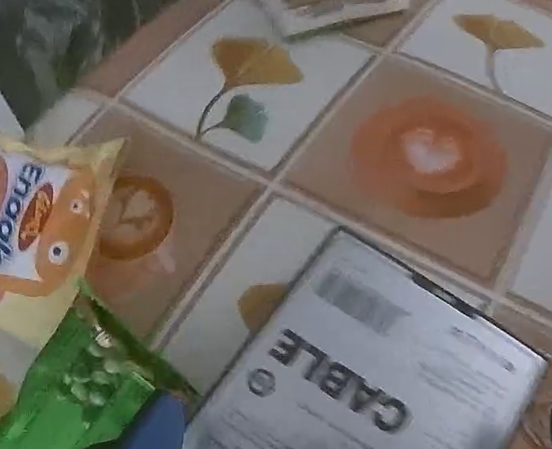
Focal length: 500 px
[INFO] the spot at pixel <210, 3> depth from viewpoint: 27 centimeters
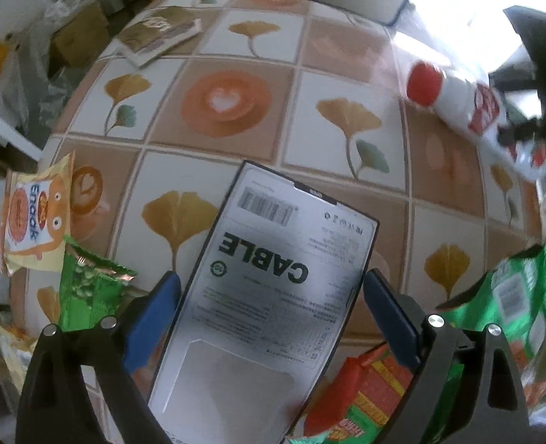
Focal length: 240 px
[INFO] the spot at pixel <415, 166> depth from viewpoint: 16 centimeters
